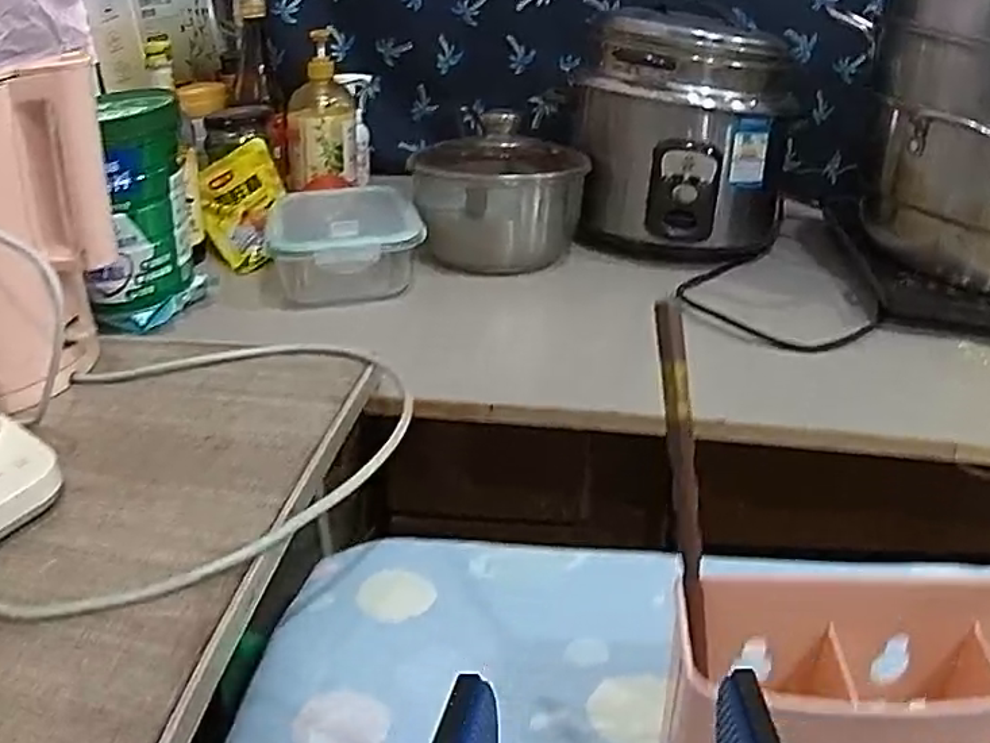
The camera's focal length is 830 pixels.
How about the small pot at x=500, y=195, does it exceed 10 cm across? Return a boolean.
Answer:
True
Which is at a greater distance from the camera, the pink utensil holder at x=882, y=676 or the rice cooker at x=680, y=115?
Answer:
The rice cooker
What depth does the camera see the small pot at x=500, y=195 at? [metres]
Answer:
About 0.768 m
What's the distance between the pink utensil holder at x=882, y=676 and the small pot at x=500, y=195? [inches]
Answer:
About 24.0 in
